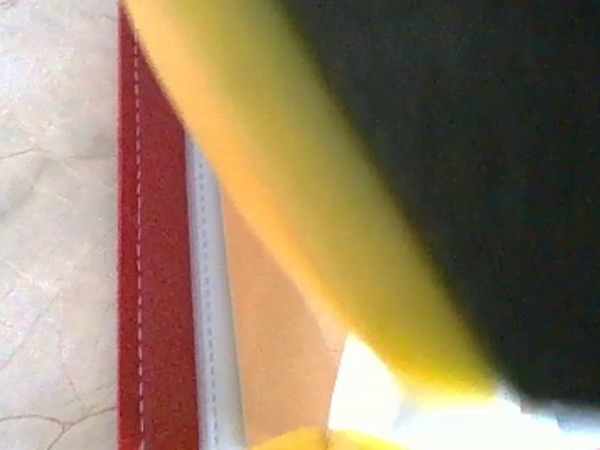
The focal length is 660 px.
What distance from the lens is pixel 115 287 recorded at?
0.389 ft

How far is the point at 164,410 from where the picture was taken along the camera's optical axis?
0.113 metres

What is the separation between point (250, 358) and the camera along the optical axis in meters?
0.118

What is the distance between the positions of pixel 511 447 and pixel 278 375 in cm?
4.6

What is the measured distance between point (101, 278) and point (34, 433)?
1.08 inches

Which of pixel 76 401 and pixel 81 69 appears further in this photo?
pixel 81 69

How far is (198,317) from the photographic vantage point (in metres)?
0.119

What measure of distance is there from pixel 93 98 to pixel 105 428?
6.2 centimetres

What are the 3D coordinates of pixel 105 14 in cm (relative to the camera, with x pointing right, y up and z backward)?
(-4.0, 4.4, -13.7)

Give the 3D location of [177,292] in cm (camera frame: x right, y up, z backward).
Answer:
(-2.2, -1.2, -12.0)

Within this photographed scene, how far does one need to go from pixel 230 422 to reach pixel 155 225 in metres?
0.038

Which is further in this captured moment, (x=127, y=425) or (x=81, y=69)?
(x=81, y=69)

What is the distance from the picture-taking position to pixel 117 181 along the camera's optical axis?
125 mm

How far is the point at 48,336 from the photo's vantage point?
11.3 cm

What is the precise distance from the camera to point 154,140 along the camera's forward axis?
129 millimetres

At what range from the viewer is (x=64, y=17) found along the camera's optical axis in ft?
0.443

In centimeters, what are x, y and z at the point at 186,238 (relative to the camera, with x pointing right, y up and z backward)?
(-2.1, -0.2, -12.4)

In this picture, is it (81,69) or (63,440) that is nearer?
(63,440)

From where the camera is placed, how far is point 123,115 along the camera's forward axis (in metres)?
0.130

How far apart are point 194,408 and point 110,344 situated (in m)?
0.018
